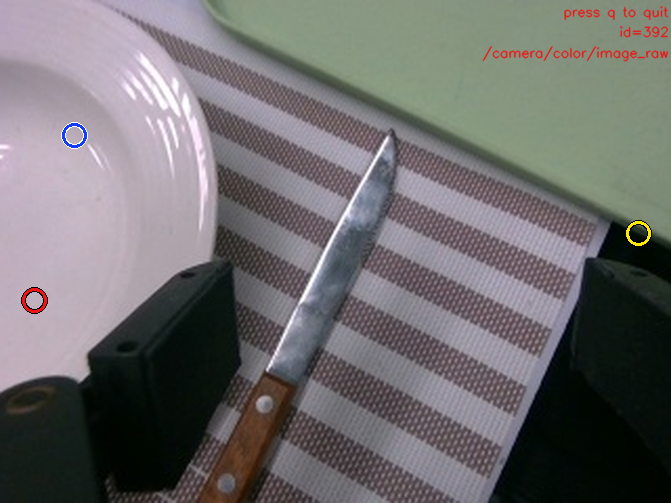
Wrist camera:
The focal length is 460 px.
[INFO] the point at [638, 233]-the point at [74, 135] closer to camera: The point at [638, 233].
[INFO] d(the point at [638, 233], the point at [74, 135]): 23.5 cm.
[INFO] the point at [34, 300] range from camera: 18.6 cm.
